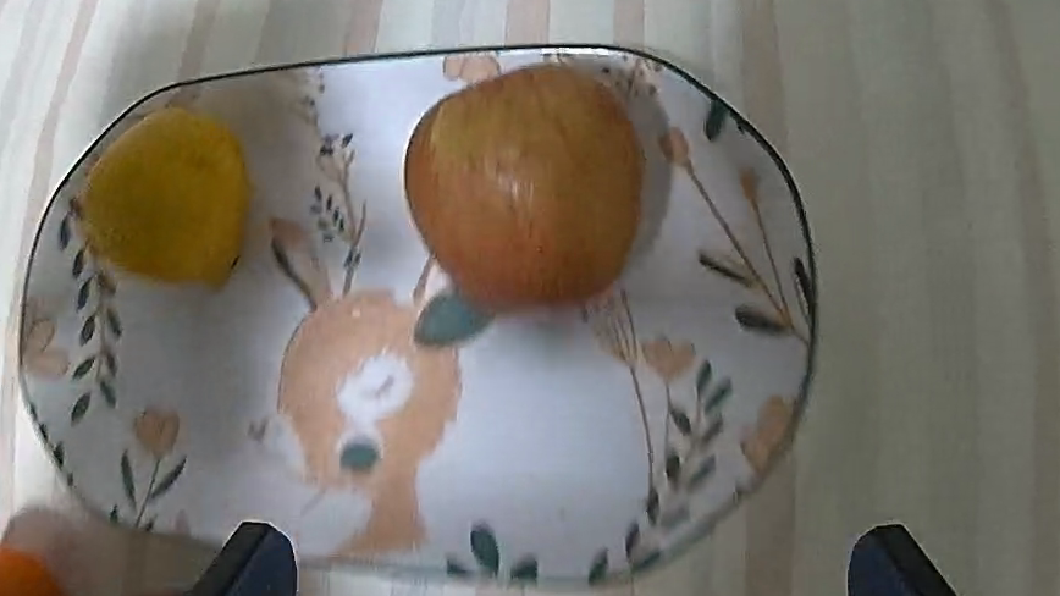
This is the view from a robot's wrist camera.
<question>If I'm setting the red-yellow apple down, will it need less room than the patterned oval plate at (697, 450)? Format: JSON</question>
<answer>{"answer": "yes"}</answer>
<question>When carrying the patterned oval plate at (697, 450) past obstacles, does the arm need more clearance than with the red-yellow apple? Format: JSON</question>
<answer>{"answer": "yes"}</answer>
